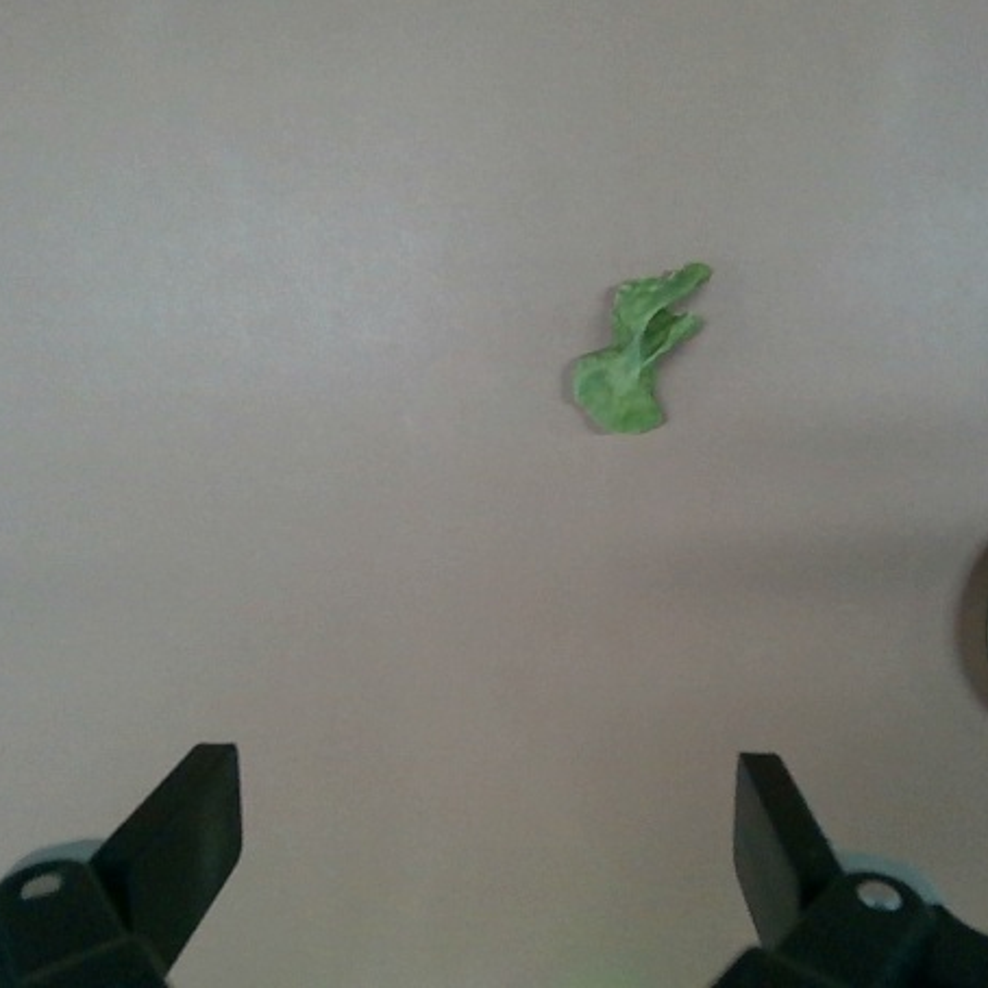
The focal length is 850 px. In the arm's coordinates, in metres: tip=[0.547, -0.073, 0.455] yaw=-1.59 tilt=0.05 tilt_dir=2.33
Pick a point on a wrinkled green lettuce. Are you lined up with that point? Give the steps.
Wrinkled green lettuce: at (614, 379)
Spot straight below the gripper: (549, 484)
Gap right in the image ≈ 0.048 m
Gap up in the image ≈ 0.076 m
Image right, in the arm's axes = (cos(yaw), sin(yaw)) = (cos(-1.59), sin(-1.59)) = (-0.019, -1.000)
Image up, in the arm's axes = (-sin(yaw), cos(yaw)) = (1.000, -0.019)
Move = gap right · image right + gap up · image up = 0.048 · (-0.019, -1.000) + 0.076 · (1.000, -0.019) = (0.075, -0.049) m
Target = tip + move = (0.547, -0.073) + (0.075, -0.049) = (0.622, -0.122) m
Length of the move = √(0.075² + (-0.049)²) = 0.090 m
Lined up (within 0.02 m)? 0.090 ≥ 0.02, so no
